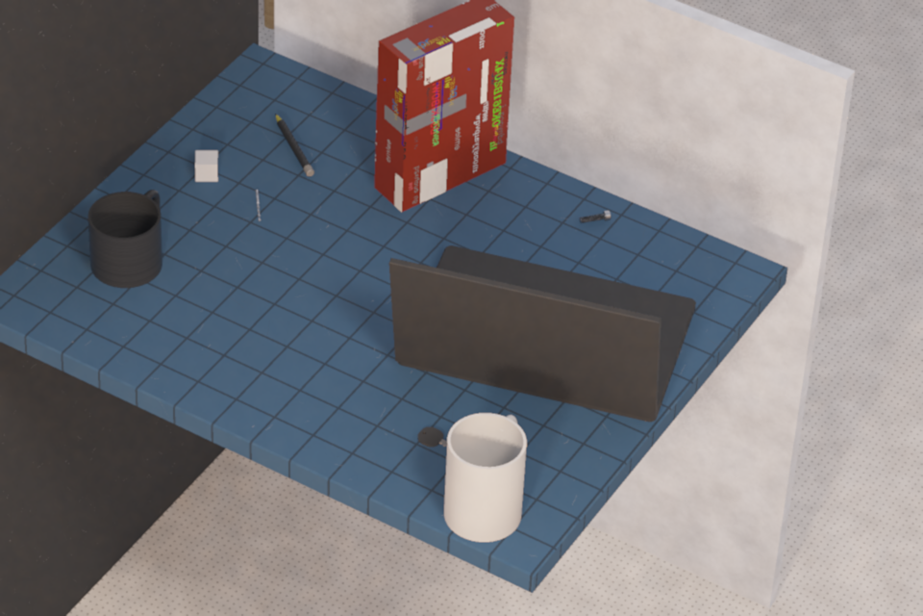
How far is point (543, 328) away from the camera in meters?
3.783

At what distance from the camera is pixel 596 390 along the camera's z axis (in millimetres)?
3851

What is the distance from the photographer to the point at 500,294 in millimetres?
3753

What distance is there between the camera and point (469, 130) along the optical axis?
13.508ft

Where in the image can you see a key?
[431, 437]

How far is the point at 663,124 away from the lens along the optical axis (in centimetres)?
416.4

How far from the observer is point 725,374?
436.6 centimetres

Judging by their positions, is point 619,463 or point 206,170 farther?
point 206,170

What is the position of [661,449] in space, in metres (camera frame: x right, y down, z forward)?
(0.268, 0.190, 4.516)

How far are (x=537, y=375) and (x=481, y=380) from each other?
0.255ft

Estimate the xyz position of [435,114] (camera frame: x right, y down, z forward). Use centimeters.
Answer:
(-3.2, -23.3, 405.6)

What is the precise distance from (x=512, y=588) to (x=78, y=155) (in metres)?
0.939

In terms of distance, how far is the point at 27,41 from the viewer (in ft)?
12.666

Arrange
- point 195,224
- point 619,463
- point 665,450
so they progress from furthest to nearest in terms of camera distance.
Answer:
point 665,450
point 195,224
point 619,463

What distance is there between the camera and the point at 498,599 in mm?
4581

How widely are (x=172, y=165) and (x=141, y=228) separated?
0.501 ft

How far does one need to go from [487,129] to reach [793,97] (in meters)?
0.383

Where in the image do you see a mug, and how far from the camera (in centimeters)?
(485,476), 365.7 centimeters

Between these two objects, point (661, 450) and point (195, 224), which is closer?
point (195, 224)
